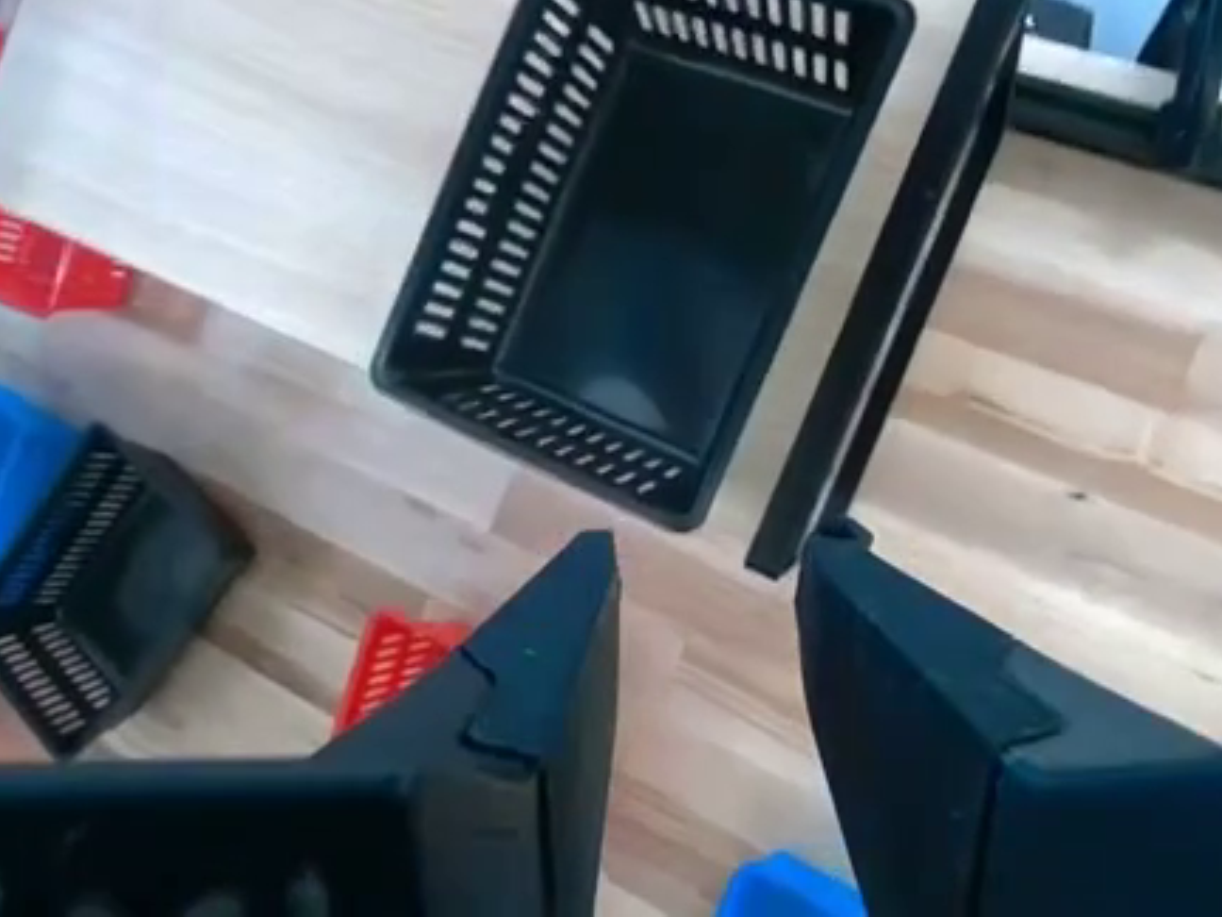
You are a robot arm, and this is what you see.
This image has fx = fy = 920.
The black basket near (94, 601): how wide (inches)? ~6.3 inches
Looking at this photo, what's the depth of the red basket near (403, 646) (inches)? ~17.8 inches
